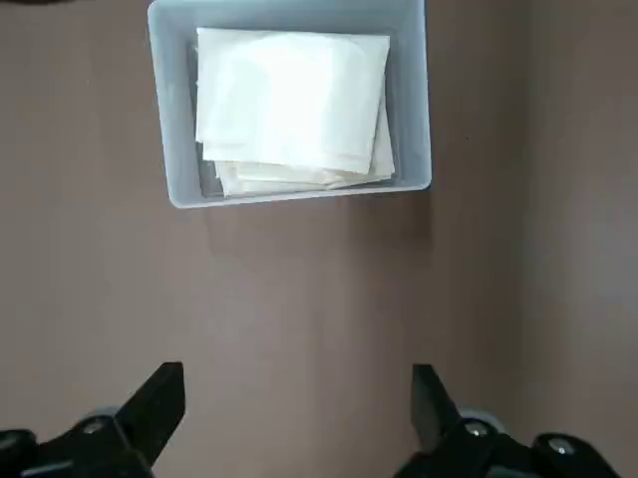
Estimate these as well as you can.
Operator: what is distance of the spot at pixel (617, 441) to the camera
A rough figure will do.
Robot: Roughly 631 millimetres
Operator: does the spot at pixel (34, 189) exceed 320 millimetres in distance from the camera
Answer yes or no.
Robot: Yes
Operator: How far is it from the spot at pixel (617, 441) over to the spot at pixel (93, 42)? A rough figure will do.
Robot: Roughly 1023 millimetres
